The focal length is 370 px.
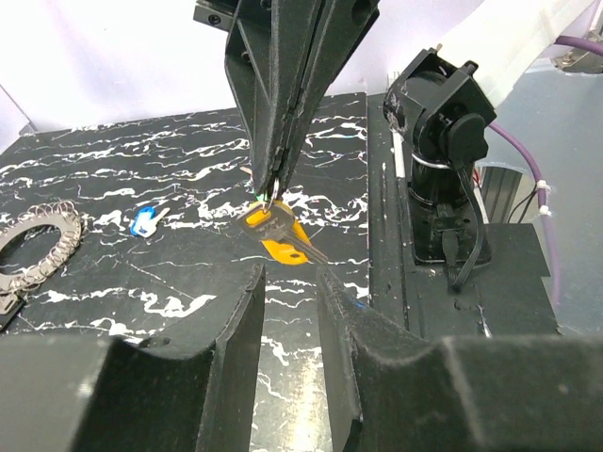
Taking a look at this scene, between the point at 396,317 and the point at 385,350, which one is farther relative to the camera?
the point at 396,317

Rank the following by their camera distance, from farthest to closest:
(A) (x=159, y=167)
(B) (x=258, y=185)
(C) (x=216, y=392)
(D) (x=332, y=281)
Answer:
(A) (x=159, y=167) → (B) (x=258, y=185) → (D) (x=332, y=281) → (C) (x=216, y=392)

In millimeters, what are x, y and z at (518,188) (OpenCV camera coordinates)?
(246, -44, 402)

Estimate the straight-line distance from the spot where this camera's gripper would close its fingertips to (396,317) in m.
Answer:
0.216

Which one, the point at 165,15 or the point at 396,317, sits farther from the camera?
the point at 165,15

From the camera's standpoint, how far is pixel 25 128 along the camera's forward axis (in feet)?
2.531

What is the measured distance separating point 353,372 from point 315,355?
0.875ft

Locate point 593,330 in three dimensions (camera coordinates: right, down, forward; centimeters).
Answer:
(23.6, 8.0, 28.8)

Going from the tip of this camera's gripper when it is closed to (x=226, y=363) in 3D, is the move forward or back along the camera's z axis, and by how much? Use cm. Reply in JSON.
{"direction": "back", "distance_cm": 7.9}

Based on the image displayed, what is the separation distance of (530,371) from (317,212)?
404mm

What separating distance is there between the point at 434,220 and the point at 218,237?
24.4 cm

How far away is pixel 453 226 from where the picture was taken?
1.213 ft

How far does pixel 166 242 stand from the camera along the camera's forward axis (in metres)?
0.450

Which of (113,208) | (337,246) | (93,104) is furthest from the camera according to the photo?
(93,104)

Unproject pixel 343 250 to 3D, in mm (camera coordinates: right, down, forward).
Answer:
(51, 23, 390)

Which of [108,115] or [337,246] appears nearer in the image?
[337,246]

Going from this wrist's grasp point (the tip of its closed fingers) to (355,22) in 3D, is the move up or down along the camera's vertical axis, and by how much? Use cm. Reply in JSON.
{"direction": "up", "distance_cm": 9.8}

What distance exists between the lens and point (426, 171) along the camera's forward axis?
36.9 centimetres

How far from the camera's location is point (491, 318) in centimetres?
31.0

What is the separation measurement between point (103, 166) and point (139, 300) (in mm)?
310

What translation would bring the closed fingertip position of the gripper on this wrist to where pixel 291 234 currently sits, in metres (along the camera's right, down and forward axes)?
(0.001, -0.015, 0.020)

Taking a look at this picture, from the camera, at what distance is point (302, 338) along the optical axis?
0.332 meters

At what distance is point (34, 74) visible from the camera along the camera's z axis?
688mm

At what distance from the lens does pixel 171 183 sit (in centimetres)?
53.3

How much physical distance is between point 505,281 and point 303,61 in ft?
0.946

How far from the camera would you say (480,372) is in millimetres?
32

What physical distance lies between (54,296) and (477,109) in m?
0.487
